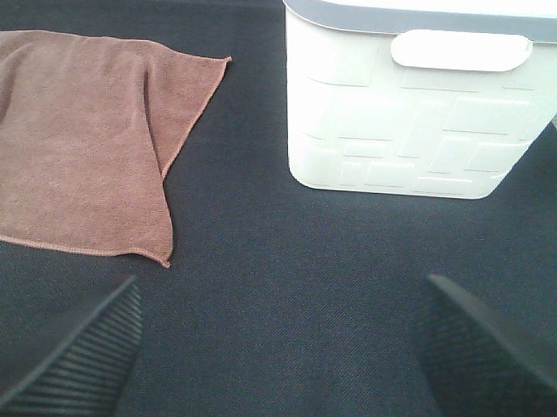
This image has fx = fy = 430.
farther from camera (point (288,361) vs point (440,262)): Point (440,262).
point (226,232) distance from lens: 16.4 inches.
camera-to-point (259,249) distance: 15.9 inches.
